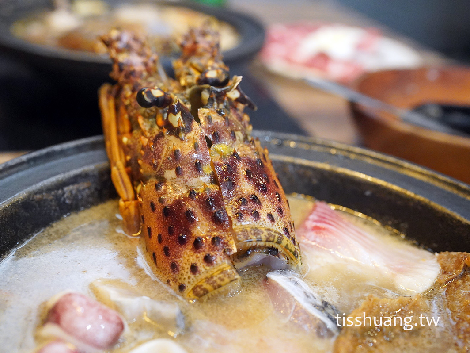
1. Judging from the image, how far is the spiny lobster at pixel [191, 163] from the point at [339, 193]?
3.7 inches
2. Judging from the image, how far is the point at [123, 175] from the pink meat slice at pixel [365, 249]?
4.5 inches
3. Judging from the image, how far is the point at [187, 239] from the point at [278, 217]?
1.5 inches
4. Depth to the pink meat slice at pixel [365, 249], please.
9.6 inches
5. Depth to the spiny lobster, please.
8.5 inches
